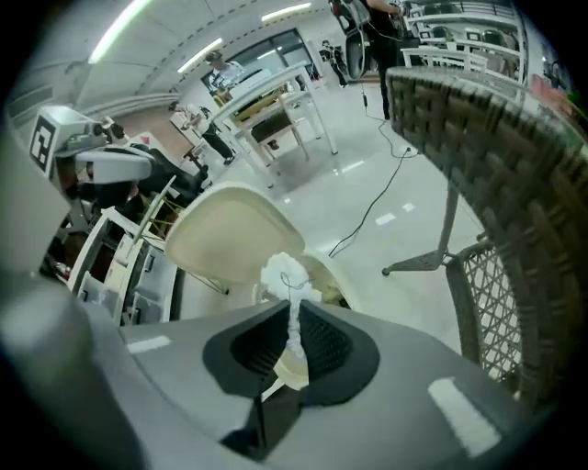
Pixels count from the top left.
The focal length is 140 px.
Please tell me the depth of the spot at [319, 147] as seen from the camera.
52 inches
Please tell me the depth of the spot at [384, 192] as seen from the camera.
30 inches
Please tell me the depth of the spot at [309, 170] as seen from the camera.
47 inches
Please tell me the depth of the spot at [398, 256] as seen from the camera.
22 inches
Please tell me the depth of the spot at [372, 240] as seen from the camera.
26 inches
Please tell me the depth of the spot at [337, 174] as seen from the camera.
39 inches
